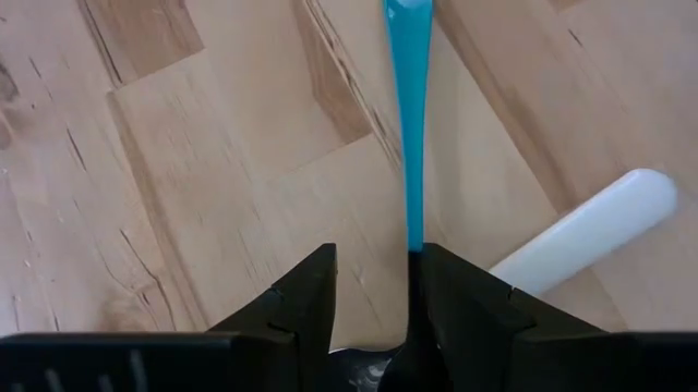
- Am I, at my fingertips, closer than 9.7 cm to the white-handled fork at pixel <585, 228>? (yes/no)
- yes
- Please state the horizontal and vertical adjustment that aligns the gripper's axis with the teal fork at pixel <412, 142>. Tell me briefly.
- Move the gripper 0.010 m right and 0.033 m up.
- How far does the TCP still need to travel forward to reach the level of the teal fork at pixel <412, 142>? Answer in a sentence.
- Along the tool axis, the teal fork at pixel <412, 142> sits beyond the tool tip by 0.018 m.
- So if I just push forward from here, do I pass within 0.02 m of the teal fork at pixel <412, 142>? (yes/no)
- no
